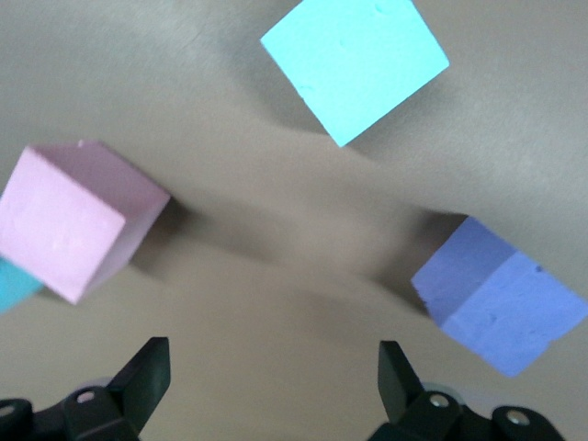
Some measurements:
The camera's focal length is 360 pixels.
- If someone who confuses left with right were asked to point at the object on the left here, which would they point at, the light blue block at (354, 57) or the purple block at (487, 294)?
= the purple block
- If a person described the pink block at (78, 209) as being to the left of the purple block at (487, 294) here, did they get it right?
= yes
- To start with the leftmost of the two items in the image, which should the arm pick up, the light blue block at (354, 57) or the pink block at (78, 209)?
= the pink block
